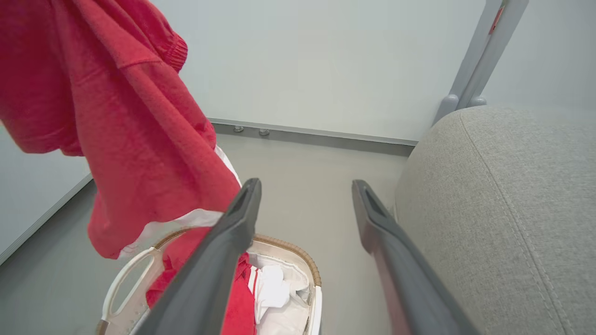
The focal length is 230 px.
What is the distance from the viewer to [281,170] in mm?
738

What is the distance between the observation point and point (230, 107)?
78.6 cm

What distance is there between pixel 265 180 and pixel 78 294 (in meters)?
0.50

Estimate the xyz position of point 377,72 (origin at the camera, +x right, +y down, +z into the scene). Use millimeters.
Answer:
(212, -245, 603)

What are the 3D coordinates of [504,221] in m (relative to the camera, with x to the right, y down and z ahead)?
(0.210, 0.058, 0.223)

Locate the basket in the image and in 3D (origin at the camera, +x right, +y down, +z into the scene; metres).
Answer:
(288, 245), at (-0.015, 0.138, 0.386)

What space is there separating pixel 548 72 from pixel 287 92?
2.127ft

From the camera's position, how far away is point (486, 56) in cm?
52.4

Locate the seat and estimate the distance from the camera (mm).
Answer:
(503,195), 239 mm

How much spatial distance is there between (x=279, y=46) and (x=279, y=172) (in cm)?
36.4

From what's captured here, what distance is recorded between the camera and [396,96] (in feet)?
2.08

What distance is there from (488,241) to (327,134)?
0.58 m

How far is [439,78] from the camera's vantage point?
0.58 m

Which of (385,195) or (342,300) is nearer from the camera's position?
(342,300)

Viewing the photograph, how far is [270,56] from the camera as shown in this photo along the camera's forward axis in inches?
25.06

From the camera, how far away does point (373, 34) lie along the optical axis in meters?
0.55

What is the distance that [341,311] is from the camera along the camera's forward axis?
437mm

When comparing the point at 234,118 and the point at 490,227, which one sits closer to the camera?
the point at 490,227

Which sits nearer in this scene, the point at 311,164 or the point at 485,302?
the point at 485,302
